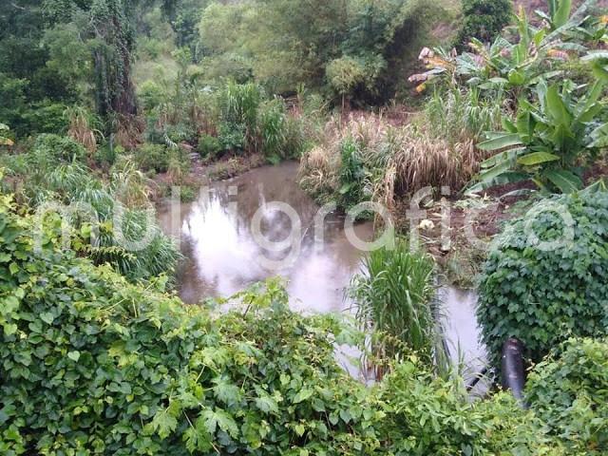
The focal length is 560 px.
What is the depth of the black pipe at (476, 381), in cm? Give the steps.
Opposite edges: (488, 366), (466, 390)
Real span ≈ 25.2 cm
Span in pixels = sqrt((488 - 466)^2 + (390 - 366)^2) = 33 px
Depth = focal length * real span / span in pixels = 560 * 25.2 / 33 = 427.6 cm
